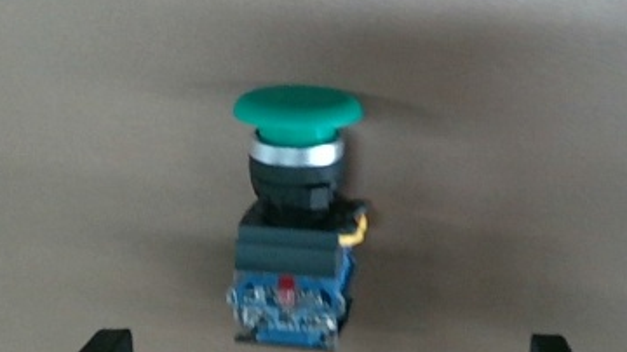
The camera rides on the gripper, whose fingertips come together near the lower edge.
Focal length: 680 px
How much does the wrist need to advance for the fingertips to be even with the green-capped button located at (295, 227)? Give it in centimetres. about 4.2 centimetres
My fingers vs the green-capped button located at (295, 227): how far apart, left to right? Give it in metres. 0.015 metres to the left
